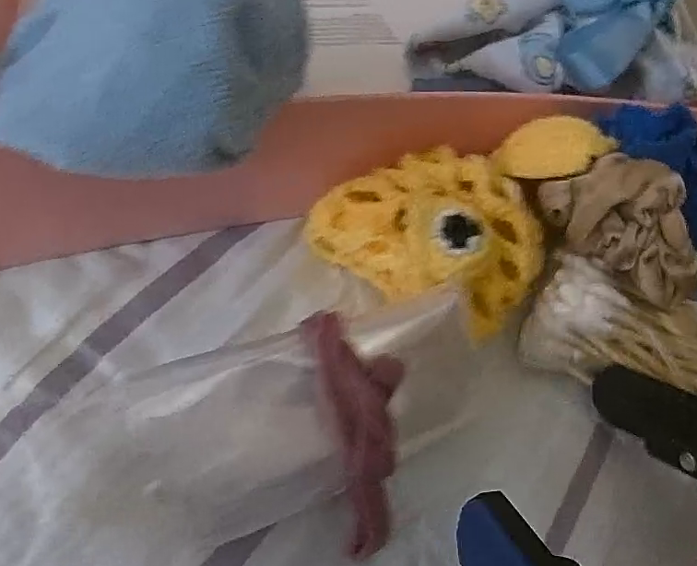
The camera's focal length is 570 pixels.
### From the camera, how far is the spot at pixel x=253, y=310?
I'd estimate 0.165 m.

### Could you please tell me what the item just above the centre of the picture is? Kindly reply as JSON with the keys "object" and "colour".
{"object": "crocheted item with openwork holes and a black-and-white eye-like spot", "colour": "yellow"}

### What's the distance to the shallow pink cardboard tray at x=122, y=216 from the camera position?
It's 0.157 m away.

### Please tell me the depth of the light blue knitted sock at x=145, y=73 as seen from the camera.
It's about 0.120 m away.

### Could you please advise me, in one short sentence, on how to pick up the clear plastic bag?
Pinch a loose fold of the plastic gently and lift slowly so it doesn't slip or tear.

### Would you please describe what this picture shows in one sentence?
Several soft items and a clear plastic bag lie on a pale striped cloth beside a pinkish tray or box, with parts of a gripper visible at the lower right.

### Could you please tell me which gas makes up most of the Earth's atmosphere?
Nitrogen.

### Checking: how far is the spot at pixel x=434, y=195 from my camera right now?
Somewhere near 0.169 m.

